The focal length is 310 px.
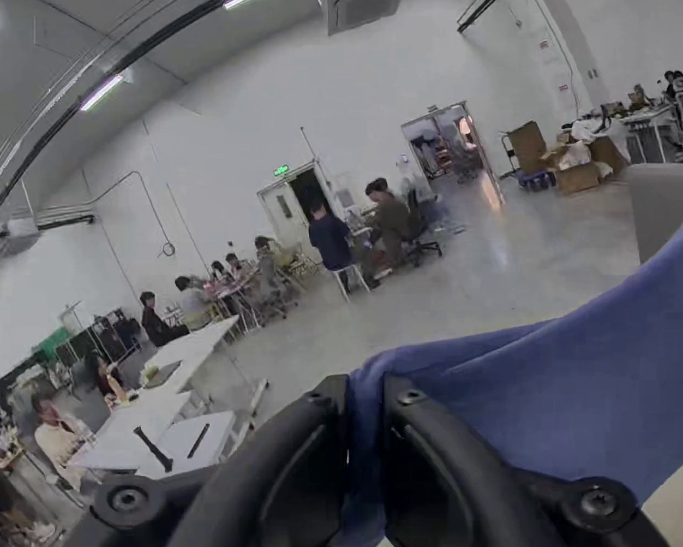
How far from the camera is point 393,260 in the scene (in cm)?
428.7

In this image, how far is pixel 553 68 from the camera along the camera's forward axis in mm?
4955

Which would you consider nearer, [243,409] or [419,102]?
[243,409]

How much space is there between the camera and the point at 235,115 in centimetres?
604.6

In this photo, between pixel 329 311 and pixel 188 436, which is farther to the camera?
pixel 329 311

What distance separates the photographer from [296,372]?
9.723 ft

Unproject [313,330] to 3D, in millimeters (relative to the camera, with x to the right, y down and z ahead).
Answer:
(-338, 691, 3756)

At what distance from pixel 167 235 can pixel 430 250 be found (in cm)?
603.3

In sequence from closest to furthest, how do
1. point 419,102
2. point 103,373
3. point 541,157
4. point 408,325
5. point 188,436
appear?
point 188,436 < point 103,373 < point 408,325 < point 541,157 < point 419,102

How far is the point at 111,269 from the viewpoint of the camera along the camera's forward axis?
7.019m

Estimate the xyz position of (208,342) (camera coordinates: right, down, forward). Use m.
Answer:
(-1.069, 0.566, 2.345)

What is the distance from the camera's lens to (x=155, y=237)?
6819 millimetres

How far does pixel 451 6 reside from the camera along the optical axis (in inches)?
201.02

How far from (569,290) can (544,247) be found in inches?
37.46

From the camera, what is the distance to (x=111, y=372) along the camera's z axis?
199.9cm

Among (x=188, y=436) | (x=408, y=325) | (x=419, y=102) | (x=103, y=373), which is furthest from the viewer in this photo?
(x=419, y=102)

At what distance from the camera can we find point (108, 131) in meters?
5.743

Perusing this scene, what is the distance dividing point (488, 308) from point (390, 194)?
7.170 ft

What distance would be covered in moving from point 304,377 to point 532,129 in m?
5.046

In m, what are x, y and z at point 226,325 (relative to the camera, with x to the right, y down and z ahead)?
(-1.018, 0.469, 2.636)

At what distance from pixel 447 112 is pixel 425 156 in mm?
1172

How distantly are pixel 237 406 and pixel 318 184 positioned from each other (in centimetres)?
499.5

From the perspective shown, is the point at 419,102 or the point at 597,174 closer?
the point at 597,174
